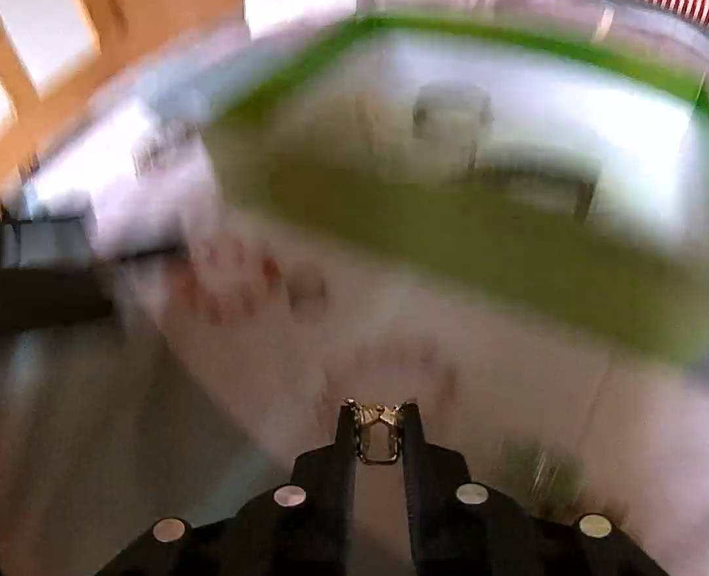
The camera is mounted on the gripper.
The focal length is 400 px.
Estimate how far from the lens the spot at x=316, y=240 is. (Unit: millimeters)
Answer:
about 230 mm
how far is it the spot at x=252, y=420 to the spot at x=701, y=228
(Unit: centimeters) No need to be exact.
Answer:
about 29 cm
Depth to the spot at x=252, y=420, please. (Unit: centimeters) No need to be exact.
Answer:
about 18 cm
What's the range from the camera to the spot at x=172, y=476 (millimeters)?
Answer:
about 167 mm
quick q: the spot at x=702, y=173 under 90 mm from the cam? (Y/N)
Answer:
N
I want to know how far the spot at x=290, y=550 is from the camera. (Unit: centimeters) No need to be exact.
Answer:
about 7 cm
